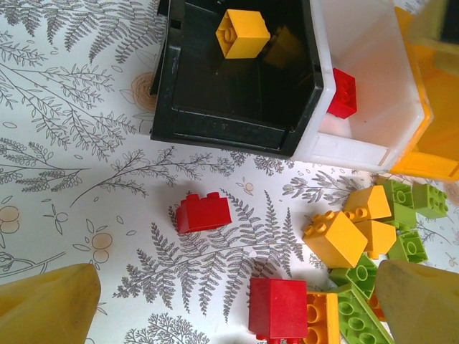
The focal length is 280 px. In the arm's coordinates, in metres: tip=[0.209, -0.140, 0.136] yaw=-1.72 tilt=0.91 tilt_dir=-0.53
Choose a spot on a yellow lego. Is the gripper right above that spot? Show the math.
Yellow lego: at (242, 34)
Spot straight below the gripper: (162, 278)
Error right in the picture ~ 0.050 m
Error up in the picture ~ 0.213 m
Picture right, in the arm's axes = (cos(yaw), sin(yaw)) = (cos(-1.72), sin(-1.72)) = (-0.149, -0.989)
Picture up, in the arm's axes = (-sin(yaw), cos(yaw)) = (0.989, -0.149)
Move = error right * picture right + error up * picture up = 0.050 * (-0.149, -0.989) + 0.213 * (0.989, -0.149) = (0.203, -0.081) m
Target = tip + move = (0.209, -0.140) + (0.203, -0.081) = (0.412, -0.221) m
Length of the move = sqrt(0.203**2 + (-0.081)**2) = 0.219 m
Lined up (within 0.02 m)? 0.219 >= 0.02, so no
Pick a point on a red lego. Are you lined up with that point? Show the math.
Red lego: at (277, 313)
Spot straight below the gripper: (162, 278)
Error right in the picture ~ 0.075 m
Error up in the picture ~ -0.024 m
Picture right, in the arm's axes = (cos(yaw), sin(yaw)) = (cos(-1.72), sin(-1.72)) = (-0.149, -0.989)
Picture up, in the arm's axes = (-sin(yaw), cos(yaw)) = (0.989, -0.149)
Move = error right * picture right + error up * picture up = 0.075 * (-0.149, -0.989) + (-0.024) * (0.989, -0.149) = (-0.035, -0.071) m
Target = tip + move = (0.209, -0.140) + (-0.035, -0.071) = (0.174, -0.211) m
Length of the move = sqrt((-0.035)**2 + (-0.071)**2) = 0.079 m
Lined up (within 0.02 m)? 0.079 >= 0.02, so no
